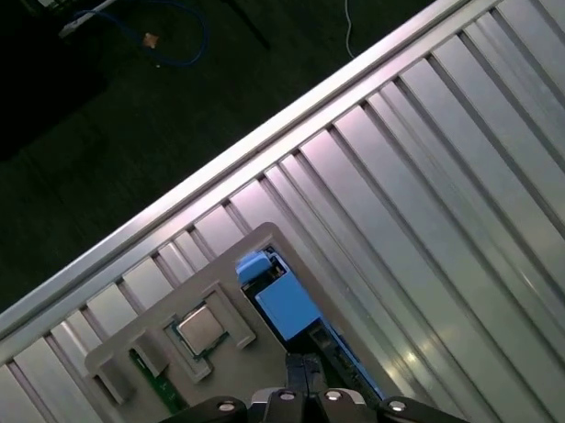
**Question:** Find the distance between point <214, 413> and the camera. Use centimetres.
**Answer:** 9.9

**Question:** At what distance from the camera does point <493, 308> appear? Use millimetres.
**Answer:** 331

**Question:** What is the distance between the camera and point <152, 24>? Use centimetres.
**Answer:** 117.8

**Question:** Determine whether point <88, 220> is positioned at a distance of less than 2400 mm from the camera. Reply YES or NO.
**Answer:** YES

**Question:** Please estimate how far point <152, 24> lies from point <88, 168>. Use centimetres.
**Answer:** 51.2

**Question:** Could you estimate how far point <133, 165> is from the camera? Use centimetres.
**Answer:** 113.8

